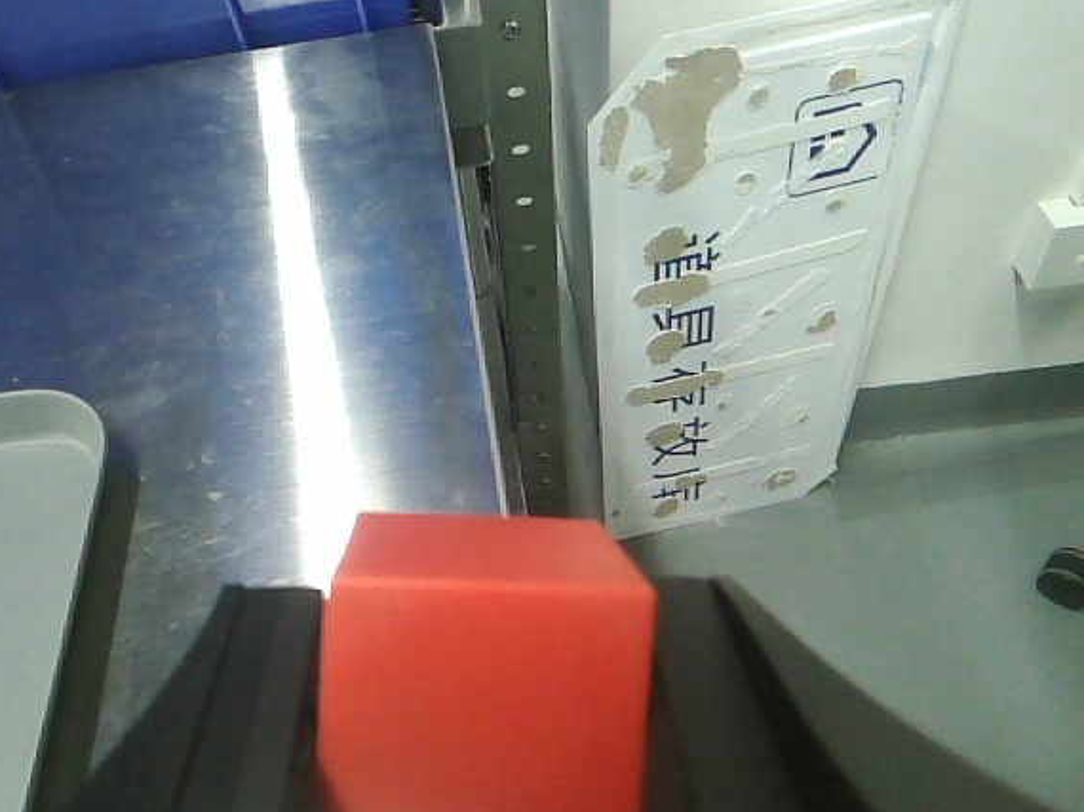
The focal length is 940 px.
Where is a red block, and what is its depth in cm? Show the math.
Position in the image: (489, 639)
Edges: (322, 693), (647, 703)
Apparent size = √((647 − 322)² + (703 − 693)²) = 325 px
Physical size ≈ 3.1 cm
Depth = focal length × physical size ÷ apparent size = 940 × 3.1 ÷ 325 = 9.0 cm
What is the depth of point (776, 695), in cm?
8.6
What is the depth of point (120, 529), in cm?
31.6
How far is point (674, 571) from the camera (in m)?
1.177
